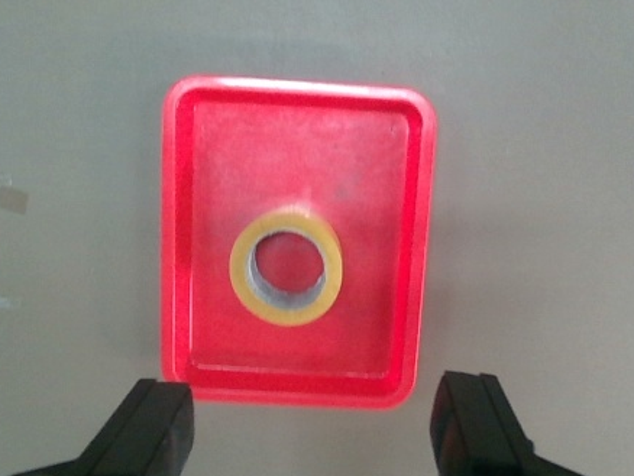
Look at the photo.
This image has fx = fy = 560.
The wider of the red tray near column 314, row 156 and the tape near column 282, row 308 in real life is the red tray.
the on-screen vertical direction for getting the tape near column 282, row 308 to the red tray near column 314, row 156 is up
